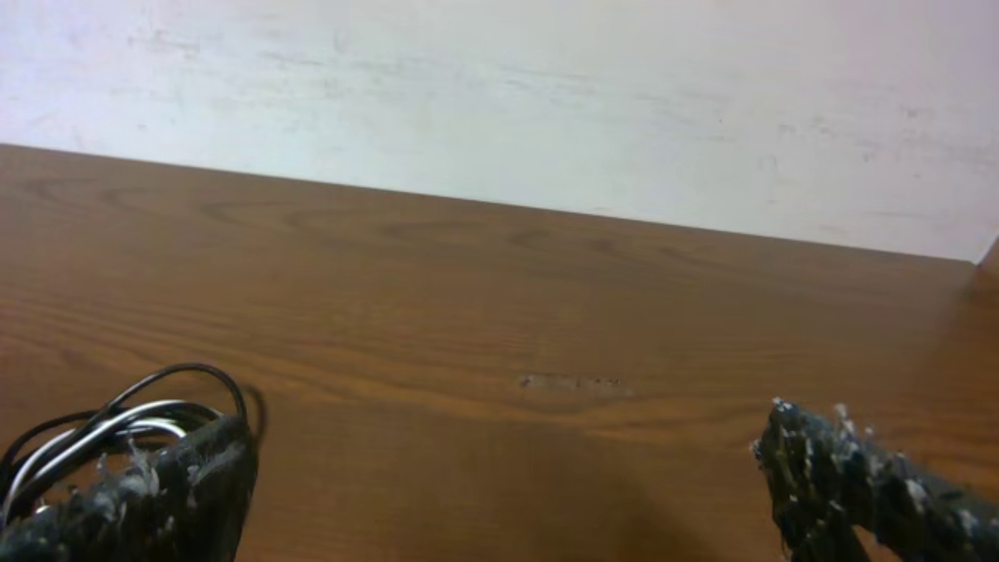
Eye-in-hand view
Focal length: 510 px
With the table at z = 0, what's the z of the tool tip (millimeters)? The tips are 165mm up.
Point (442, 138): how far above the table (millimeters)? Its height is 71mm.
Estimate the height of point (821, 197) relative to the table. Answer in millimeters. Its height is 61mm.
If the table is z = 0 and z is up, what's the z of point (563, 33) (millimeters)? It's 189mm up.
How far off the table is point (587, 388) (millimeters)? Its height is 0mm.
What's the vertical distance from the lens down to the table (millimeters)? The camera is at 245mm.
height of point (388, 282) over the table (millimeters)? Its height is 0mm.
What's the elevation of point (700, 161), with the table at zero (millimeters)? It's 82mm up.
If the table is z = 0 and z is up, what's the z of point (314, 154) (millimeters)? It's 34mm up.
